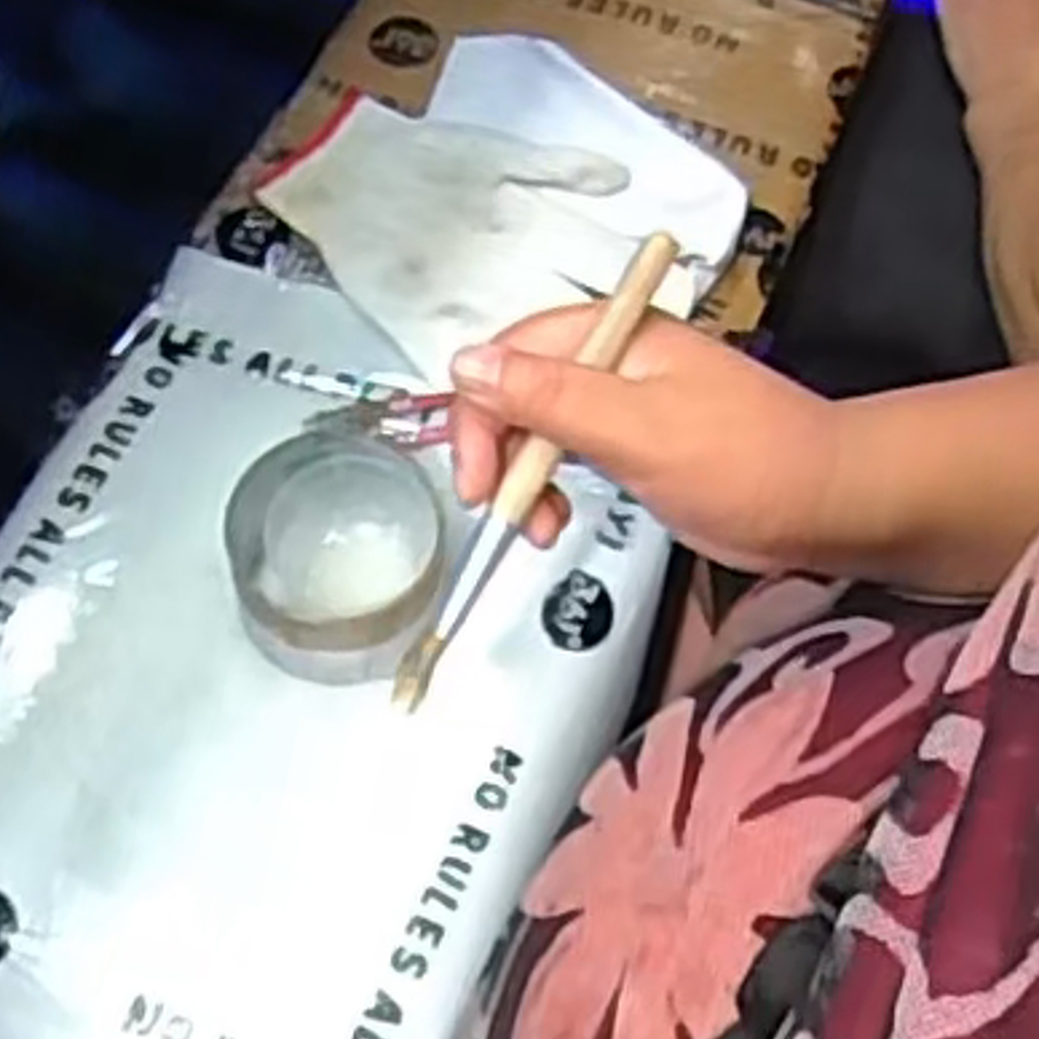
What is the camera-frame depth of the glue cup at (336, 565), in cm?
60.4
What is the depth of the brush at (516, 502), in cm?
44.5
